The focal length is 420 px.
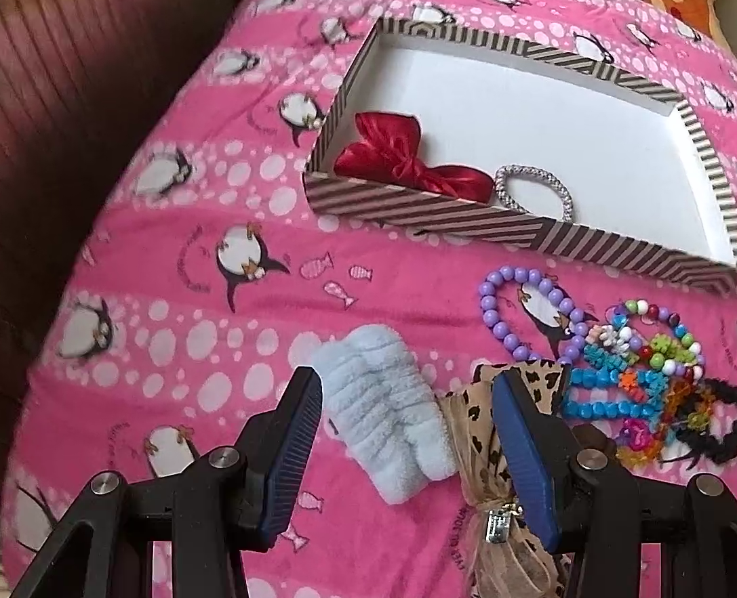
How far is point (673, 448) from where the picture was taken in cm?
19.4

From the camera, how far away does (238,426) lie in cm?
20.6

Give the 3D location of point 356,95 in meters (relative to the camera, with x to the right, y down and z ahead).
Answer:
(-0.012, -0.162, 0.307)

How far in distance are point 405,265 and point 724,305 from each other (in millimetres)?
254

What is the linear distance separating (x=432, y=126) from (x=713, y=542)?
31.8 cm

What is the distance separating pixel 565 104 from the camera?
1.077 feet

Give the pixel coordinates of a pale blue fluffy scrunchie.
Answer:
(384, 414)

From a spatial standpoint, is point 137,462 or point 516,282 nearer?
point 137,462

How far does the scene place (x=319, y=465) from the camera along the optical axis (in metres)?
0.200

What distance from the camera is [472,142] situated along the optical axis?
300 mm

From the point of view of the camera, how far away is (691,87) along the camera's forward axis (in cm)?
35.8

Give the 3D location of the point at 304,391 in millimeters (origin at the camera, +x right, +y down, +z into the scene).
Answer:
(-17, 24, 108)

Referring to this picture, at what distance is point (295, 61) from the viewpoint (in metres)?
0.344

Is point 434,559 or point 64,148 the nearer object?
point 434,559

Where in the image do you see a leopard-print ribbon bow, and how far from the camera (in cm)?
(495, 489), 16.9 cm

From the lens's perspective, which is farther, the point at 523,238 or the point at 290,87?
the point at 290,87

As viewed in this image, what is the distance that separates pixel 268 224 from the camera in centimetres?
26.5

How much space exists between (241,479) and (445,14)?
1.610 feet

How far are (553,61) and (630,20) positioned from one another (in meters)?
0.232
